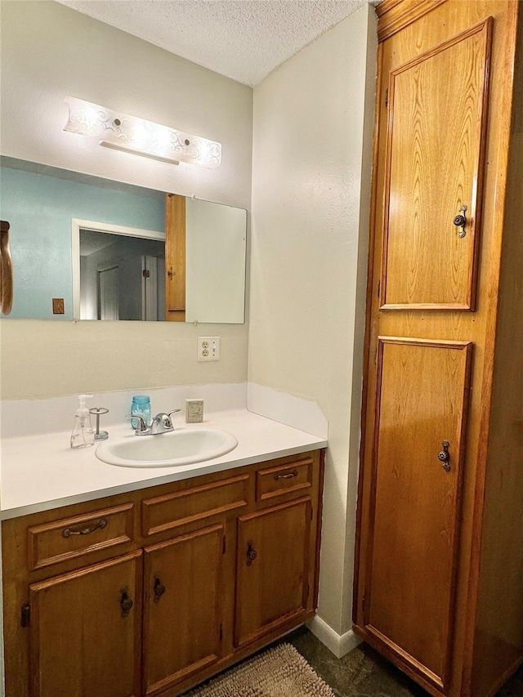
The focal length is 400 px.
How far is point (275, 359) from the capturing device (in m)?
1.87

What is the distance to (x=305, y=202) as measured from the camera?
1679 millimetres

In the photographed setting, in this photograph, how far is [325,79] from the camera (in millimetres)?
1570

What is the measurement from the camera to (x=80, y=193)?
1.51 metres

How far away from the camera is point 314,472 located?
1.59 meters

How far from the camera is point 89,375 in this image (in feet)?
5.23

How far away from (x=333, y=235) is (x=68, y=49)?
1.19m

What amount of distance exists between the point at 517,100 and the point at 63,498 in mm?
1630

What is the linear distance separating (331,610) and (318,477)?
53 centimetres

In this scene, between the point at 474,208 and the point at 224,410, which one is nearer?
the point at 474,208

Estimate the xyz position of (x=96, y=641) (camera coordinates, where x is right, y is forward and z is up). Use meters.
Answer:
(-0.47, 1.13, -0.83)

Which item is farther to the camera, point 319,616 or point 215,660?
point 319,616

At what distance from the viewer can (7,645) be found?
1.00m

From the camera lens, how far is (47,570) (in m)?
1.05

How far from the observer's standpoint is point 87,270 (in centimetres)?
154

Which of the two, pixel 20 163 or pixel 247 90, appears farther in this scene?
pixel 247 90

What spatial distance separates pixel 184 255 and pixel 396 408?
1.11 meters

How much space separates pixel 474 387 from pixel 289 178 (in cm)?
115

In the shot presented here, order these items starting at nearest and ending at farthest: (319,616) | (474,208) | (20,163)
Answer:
(474,208) < (20,163) < (319,616)

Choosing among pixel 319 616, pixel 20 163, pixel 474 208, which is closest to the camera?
pixel 474 208

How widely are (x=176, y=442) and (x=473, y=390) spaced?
1.11m

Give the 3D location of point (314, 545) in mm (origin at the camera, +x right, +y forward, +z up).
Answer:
(214, 1623, -801)

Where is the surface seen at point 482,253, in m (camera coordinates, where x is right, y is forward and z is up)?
(0.64, 1.16, 0.27)
